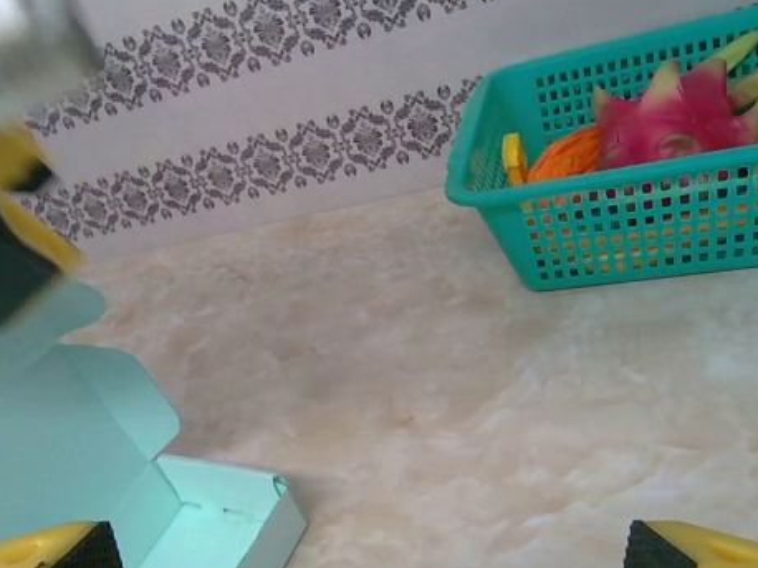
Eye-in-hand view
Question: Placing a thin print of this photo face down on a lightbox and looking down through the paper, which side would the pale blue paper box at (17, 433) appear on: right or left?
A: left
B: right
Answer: B: right

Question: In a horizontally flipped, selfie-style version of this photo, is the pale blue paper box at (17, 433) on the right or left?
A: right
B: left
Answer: A: right

